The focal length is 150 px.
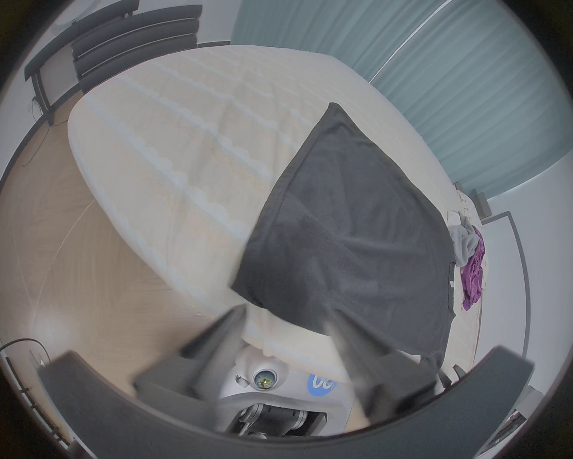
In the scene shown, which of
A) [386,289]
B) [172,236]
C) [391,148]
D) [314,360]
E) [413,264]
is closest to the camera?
[172,236]

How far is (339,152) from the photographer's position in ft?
0.805

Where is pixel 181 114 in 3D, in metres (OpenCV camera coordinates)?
(-0.143, -0.158, 0.157)

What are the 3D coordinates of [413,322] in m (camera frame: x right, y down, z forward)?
(0.231, 0.170, 0.204)

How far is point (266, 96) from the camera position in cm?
23.2

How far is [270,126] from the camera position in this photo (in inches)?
8.16

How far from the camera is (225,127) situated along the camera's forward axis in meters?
0.176

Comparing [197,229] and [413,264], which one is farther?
[413,264]

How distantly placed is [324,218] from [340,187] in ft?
0.215

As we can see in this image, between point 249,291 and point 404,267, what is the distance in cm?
25.6

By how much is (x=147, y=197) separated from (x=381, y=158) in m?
0.430

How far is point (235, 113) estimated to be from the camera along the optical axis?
191 mm

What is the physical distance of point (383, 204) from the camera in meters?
0.253

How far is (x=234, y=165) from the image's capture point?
0.167 m

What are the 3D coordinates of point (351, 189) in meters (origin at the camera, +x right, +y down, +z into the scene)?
(0.102, -0.062, 0.227)

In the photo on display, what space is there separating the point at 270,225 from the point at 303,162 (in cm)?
10.9

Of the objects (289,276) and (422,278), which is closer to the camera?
(289,276)

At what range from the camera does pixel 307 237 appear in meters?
0.172

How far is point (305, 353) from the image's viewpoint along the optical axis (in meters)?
0.144

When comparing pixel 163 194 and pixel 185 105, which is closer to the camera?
pixel 163 194

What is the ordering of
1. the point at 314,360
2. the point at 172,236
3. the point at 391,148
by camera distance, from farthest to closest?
1. the point at 391,148
2. the point at 314,360
3. the point at 172,236

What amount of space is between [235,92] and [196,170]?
185 mm

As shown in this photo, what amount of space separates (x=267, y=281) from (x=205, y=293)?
5.9cm
